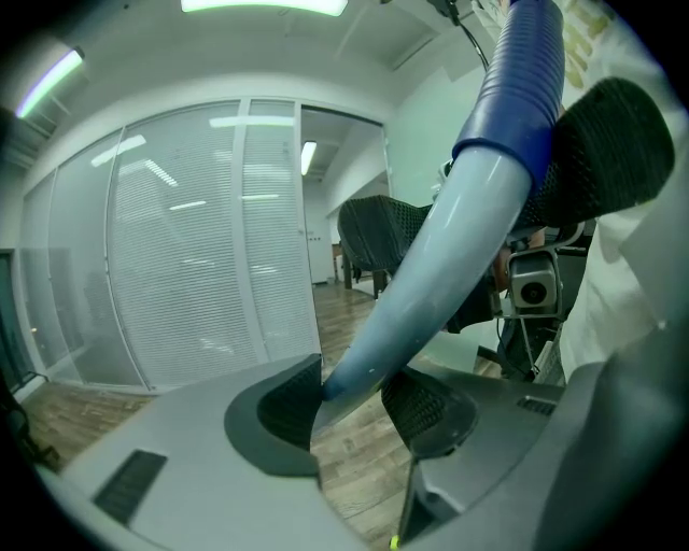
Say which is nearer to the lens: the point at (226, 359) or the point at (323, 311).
The point at (226, 359).

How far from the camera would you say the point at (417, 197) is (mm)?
1274 millimeters.

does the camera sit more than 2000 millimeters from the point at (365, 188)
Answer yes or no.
Yes.

